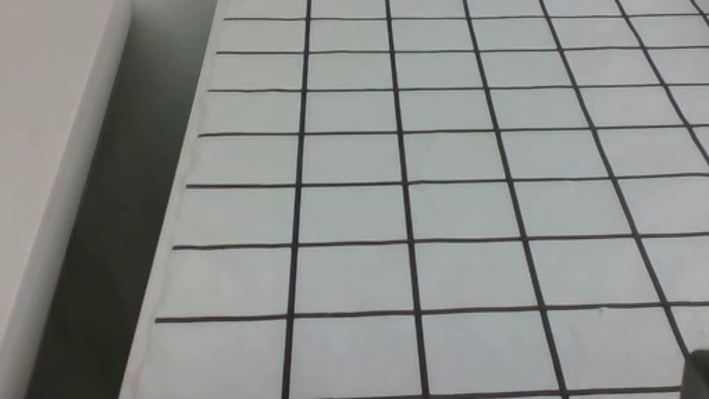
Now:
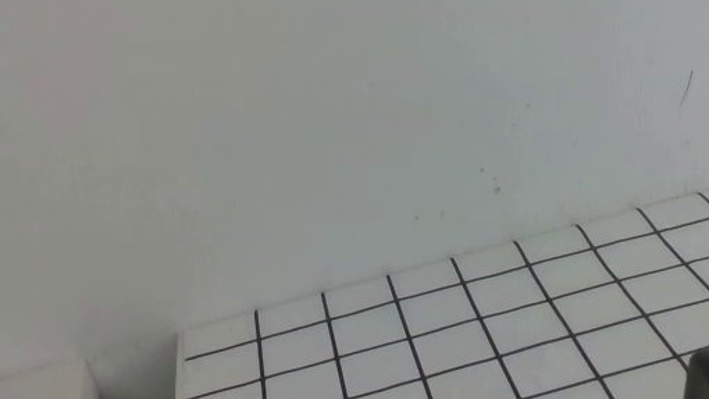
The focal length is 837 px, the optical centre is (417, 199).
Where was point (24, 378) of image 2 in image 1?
out of view
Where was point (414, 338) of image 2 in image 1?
[472, 22]
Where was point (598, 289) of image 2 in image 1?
[677, 21]
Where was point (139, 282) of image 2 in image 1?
out of view
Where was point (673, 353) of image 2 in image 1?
out of view
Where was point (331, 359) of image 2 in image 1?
[381, 21]
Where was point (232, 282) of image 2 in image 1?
out of view
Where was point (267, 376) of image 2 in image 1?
[312, 19]
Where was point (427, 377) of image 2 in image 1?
[478, 55]
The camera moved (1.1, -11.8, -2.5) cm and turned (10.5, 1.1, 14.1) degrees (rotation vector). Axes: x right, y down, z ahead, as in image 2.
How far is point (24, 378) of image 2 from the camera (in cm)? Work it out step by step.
In image 1: out of view, so can't triangulate
Estimated depth ≈ 62.8 cm
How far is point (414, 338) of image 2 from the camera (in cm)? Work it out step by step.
In image 1: (472, 22)
Lens distortion: small
With the camera's turn undone = (472, 22) rotated by (-10.5, -1.1, -14.1) degrees = (430, 171)
Shift in y = 171 - 338 = -167 px
Pixels from centre = 171 - 199 = -28 px
Depth = (focal length × move down - pixels from centre × move ahead) / shift = (837 × (-11.8) - (-28) × (-2.5)) / (-167) = (-9876.6 - 70) / (-167) = -9946.6 / (-167) = 59.6 cm
